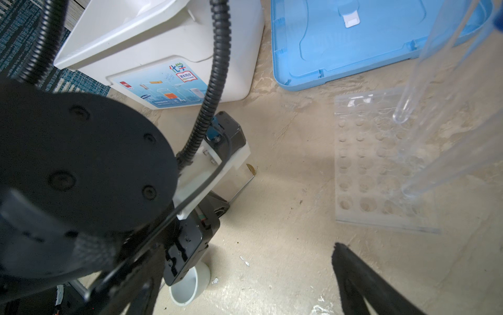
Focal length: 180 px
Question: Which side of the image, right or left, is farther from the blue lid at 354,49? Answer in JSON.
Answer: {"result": "left"}

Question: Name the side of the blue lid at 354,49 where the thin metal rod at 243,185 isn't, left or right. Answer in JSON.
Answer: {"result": "right"}

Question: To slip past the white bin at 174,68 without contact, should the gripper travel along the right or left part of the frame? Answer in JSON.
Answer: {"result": "right"}

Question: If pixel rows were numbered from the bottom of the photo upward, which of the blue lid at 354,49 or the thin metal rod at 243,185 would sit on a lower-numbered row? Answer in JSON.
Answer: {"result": "the thin metal rod"}

